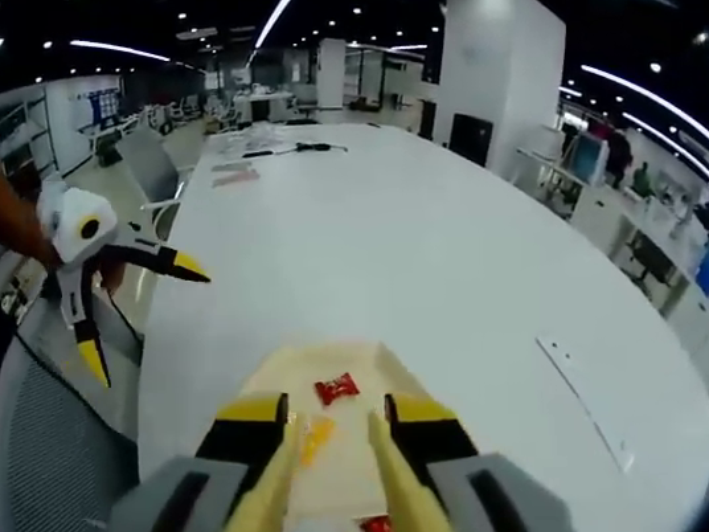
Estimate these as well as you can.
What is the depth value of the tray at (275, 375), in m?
Roughly 0.281 meters.
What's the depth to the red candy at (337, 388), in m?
I'd estimate 0.283 meters.
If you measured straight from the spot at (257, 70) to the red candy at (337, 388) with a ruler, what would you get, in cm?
Around 701.7 centimeters, point to point.
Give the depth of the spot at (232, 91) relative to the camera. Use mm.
The depth is 5000 millimeters.
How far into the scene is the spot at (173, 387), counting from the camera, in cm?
It's about 26.4 centimeters away.
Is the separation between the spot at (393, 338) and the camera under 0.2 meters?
No.
